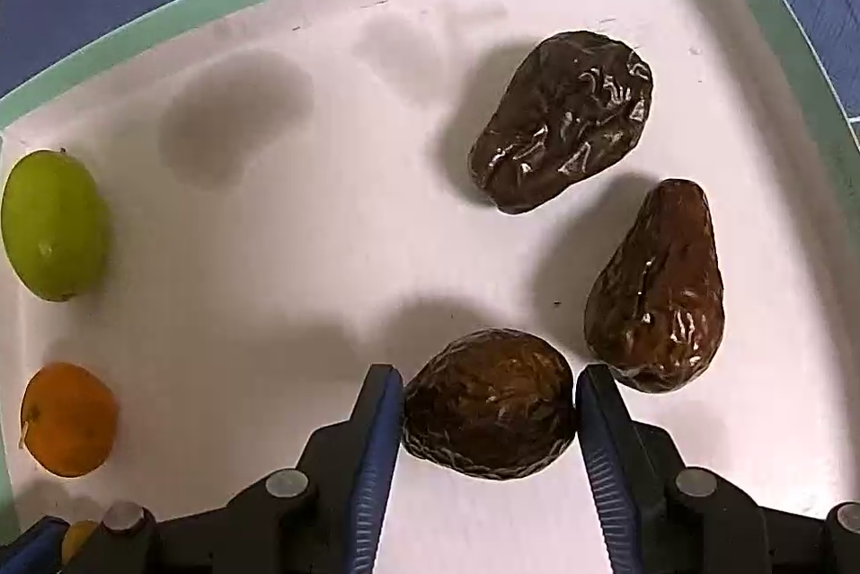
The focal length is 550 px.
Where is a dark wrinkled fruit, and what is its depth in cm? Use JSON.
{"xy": [573, 109], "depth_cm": 13.2}
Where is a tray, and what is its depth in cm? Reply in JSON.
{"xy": [273, 134], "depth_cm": 16.7}
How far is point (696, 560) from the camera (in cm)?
6.2
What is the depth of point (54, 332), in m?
0.15
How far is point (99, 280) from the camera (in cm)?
15.8
